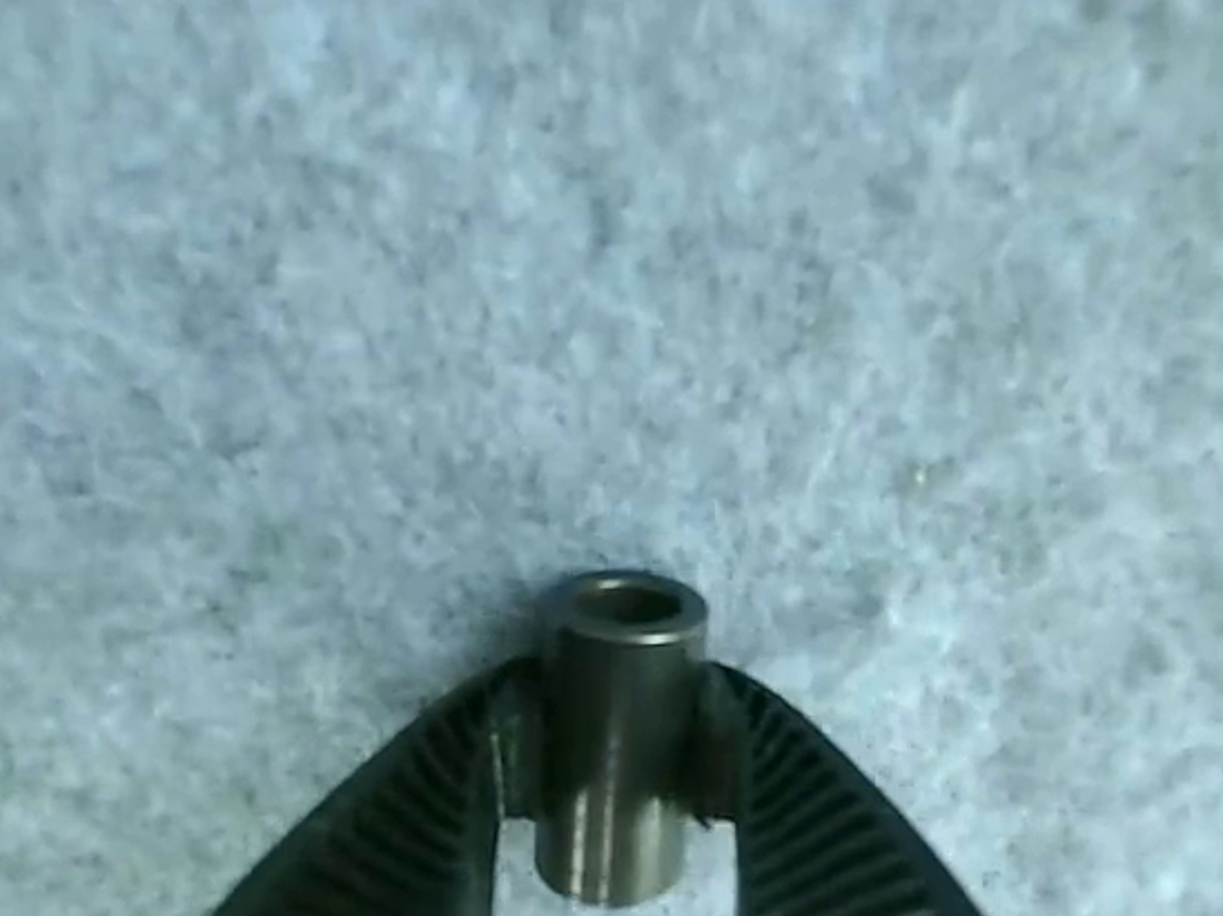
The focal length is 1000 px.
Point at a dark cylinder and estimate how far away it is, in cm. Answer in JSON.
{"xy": [622, 647], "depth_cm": 9.9}
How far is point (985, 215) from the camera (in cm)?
10.1
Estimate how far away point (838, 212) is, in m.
0.101
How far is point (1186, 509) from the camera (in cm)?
11.2
